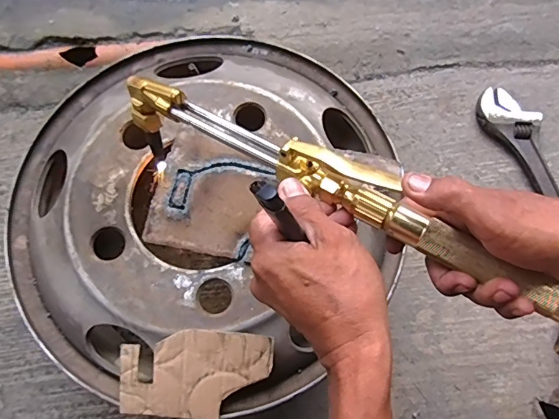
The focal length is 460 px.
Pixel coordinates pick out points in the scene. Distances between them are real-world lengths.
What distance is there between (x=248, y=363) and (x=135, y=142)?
0.263 meters

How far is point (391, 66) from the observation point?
2.485 feet

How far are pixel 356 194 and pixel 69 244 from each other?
1.007 ft

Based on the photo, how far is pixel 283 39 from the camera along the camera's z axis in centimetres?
76.3

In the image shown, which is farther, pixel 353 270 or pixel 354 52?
pixel 354 52

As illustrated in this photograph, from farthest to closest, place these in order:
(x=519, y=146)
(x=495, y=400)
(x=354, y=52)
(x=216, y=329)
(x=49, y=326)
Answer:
1. (x=354, y=52)
2. (x=519, y=146)
3. (x=495, y=400)
4. (x=49, y=326)
5. (x=216, y=329)

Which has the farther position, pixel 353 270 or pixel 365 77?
pixel 365 77

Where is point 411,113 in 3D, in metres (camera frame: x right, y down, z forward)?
(0.214, -0.152, 0.729)

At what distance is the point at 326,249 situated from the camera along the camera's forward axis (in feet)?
0.941

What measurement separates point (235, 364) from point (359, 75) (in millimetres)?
513

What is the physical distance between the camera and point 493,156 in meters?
0.697

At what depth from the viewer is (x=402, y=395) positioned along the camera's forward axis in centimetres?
60.5

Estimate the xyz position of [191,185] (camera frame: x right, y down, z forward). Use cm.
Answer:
(-8.7, -2.3, 48.9)

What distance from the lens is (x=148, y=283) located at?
0.467 m

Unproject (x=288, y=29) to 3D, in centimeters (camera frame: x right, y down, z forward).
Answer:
(2.0, -28.7, 76.7)

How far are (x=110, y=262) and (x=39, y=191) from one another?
0.144m

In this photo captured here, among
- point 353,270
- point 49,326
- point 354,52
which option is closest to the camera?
point 353,270

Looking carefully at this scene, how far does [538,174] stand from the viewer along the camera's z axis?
2.211 ft

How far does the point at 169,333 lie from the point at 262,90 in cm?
27.8

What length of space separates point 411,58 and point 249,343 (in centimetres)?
55.1

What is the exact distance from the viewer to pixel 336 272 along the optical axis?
0.281 metres

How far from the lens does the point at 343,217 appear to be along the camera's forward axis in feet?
1.165

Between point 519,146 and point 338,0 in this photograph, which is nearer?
point 519,146
